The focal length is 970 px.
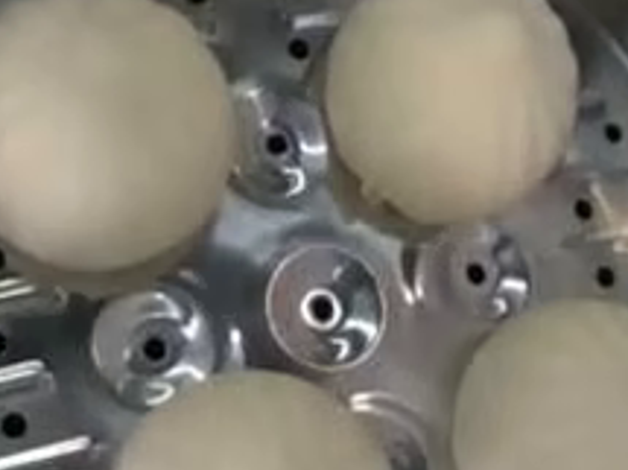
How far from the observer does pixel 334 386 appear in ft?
0.898

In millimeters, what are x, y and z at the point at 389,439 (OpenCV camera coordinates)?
(21, 59, 274)

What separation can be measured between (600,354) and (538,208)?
0.067 meters

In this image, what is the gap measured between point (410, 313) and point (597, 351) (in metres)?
0.055

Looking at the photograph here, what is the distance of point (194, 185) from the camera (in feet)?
0.839

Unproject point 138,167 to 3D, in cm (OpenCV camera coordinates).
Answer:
(-4.4, -1.6, 24.5)

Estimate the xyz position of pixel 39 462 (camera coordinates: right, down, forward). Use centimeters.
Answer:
(-7.2, 5.9, 24.4)

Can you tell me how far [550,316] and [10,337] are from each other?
5.83 inches

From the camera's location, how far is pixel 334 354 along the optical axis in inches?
10.88

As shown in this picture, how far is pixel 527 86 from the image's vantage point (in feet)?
0.917

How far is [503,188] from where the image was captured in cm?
28.8

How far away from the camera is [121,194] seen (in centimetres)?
24.5

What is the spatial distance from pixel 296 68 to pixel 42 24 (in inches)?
3.30

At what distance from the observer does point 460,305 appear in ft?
0.966

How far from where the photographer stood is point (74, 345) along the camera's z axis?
25.6cm

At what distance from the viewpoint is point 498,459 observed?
0.862 ft

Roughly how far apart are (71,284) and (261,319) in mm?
54
